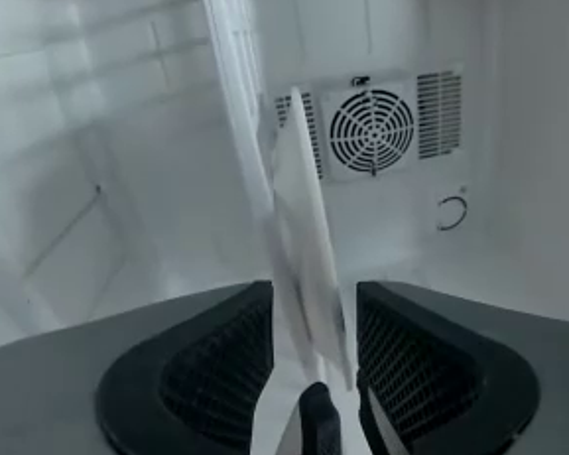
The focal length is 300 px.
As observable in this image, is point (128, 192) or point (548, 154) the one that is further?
point (128, 192)

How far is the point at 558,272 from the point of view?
0.21 metres

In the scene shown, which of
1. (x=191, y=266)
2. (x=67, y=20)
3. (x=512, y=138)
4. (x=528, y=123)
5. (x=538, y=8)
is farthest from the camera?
(x=191, y=266)

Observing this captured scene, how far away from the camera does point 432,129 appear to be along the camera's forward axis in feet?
0.84

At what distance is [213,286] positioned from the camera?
366 mm

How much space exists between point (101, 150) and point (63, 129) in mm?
46

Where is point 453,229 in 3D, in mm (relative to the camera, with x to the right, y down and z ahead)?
(200, 11, 330)

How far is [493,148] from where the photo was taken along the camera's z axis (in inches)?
10.23

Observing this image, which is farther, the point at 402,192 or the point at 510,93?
the point at 402,192

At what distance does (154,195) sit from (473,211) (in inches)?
13.79

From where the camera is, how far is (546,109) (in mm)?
173

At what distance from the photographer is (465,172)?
287 millimetres

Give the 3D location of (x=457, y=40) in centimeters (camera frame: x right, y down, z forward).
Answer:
(15.7, -16.0, 20.3)

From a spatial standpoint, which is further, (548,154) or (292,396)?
(292,396)

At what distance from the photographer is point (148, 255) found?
316 mm

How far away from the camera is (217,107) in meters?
0.24

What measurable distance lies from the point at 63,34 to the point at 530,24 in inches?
14.94

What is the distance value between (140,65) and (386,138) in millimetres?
228

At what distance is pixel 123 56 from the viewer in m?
0.21

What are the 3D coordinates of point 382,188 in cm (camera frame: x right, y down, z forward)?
(10.0, -3.7, 29.2)

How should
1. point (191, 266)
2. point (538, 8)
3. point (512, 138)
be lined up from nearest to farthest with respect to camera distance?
point (538, 8) < point (512, 138) < point (191, 266)

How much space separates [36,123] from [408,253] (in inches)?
14.81

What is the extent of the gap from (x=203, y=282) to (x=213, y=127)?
192 mm
